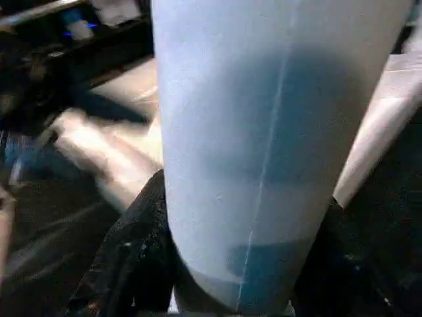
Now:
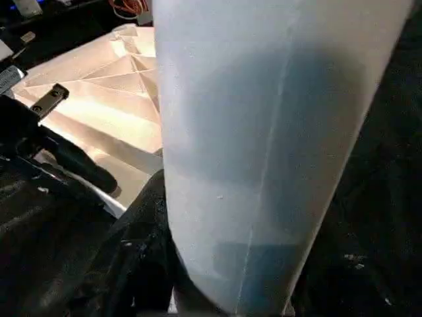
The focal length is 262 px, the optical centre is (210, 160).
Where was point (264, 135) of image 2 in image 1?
moved
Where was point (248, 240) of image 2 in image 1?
moved
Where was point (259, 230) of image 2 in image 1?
moved
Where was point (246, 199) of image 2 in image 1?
moved
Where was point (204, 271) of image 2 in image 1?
moved
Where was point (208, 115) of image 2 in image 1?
moved
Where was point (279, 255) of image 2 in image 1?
on the gripper
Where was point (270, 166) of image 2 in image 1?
moved
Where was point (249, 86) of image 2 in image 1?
moved
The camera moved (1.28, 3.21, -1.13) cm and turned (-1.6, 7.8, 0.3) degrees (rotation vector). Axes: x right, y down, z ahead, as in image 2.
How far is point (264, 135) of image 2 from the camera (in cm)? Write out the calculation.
Match in image 1: it moved, so can't triangulate
Depth by eye ≈ 4.7 cm
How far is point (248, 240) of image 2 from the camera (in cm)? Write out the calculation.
Match in image 1: it moved, so can't triangulate
Depth by eye ≈ 5.9 cm
